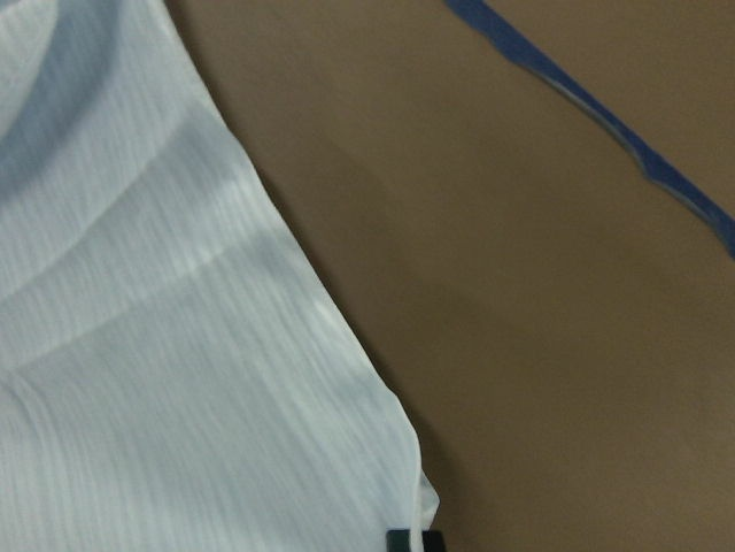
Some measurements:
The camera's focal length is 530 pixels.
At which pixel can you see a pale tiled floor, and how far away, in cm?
I can't spot any pale tiled floor.
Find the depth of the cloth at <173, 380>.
Along the camera's viewing axis, the cloth at <173, 380> is 20.6 centimeters out.
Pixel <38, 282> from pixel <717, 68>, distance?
The vector from pixel <38, 282> to pixel <717, 68> has a length of 26.4 centimeters.
